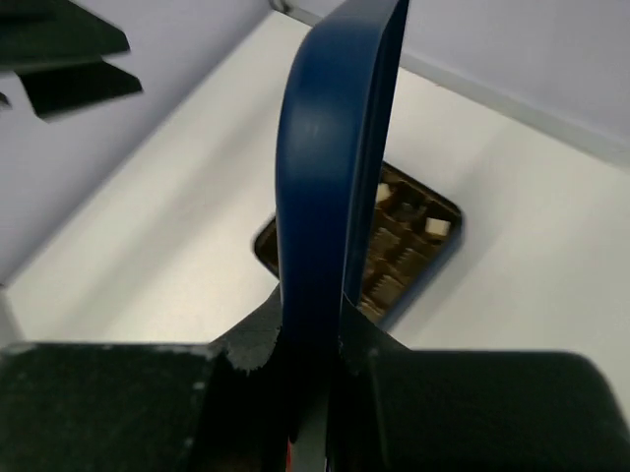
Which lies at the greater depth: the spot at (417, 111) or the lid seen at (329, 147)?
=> The spot at (417, 111)
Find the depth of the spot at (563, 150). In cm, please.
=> 44.4 centimeters
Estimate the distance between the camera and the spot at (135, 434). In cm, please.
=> 2.9 centimeters
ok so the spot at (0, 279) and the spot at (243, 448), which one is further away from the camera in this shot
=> The spot at (0, 279)
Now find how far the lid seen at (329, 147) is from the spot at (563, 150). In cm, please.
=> 48.3 centimeters
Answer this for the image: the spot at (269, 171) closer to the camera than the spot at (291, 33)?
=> Yes
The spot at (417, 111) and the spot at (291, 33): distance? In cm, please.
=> 29.0 centimeters
